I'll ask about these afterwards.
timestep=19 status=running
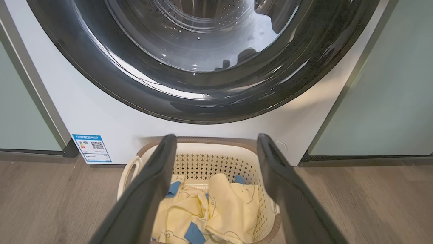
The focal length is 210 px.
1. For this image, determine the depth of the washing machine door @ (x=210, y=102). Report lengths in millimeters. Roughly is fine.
384mm
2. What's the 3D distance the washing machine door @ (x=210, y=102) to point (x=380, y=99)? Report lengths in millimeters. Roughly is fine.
377mm
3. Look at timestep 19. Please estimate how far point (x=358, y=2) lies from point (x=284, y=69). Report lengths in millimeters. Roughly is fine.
133mm
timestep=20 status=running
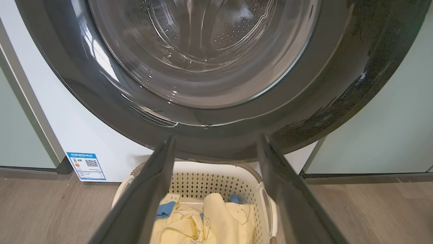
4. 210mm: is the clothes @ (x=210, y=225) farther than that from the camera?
Yes
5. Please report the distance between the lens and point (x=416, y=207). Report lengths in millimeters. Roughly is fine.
625mm
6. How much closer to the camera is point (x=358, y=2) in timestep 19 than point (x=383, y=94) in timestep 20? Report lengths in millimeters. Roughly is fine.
145mm
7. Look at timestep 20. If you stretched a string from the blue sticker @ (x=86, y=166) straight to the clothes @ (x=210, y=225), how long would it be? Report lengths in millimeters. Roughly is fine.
337mm
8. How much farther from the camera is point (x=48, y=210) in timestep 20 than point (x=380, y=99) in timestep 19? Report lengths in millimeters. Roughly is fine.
96mm
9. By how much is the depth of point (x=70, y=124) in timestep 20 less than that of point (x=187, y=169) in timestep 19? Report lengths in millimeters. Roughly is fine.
131mm
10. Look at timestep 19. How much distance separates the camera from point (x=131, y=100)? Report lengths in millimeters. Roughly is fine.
372mm
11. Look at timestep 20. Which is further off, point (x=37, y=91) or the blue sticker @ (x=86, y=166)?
The blue sticker @ (x=86, y=166)
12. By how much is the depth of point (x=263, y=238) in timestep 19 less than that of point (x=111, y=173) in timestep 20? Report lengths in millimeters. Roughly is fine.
164mm
